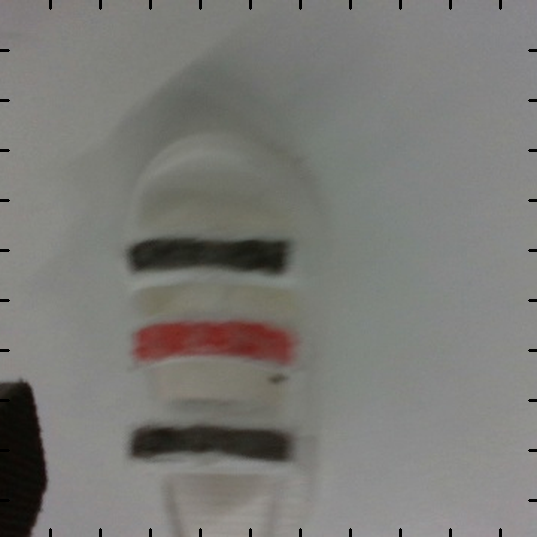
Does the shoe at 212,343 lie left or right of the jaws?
left
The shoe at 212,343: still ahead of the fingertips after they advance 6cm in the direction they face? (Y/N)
N
